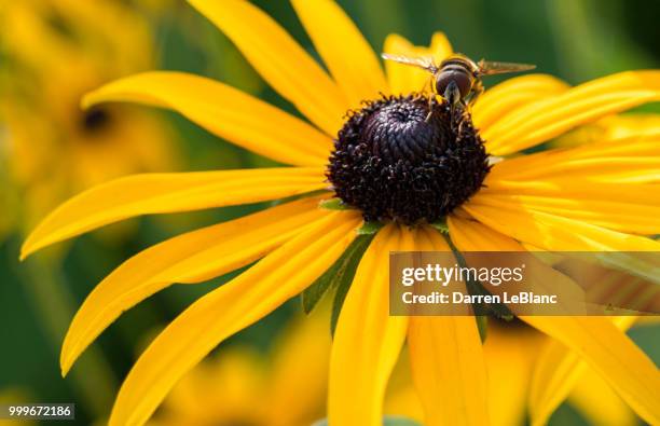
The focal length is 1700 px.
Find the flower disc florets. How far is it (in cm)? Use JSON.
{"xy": [407, 160], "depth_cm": 16.8}
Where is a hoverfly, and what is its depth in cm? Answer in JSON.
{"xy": [457, 76], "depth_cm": 16.7}
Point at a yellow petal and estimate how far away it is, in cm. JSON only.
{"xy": [167, 198], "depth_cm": 16.4}
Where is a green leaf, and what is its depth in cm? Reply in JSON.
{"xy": [347, 279], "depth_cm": 15.9}
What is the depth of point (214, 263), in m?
0.16
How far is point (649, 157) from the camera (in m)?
0.17
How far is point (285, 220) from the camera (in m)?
0.17
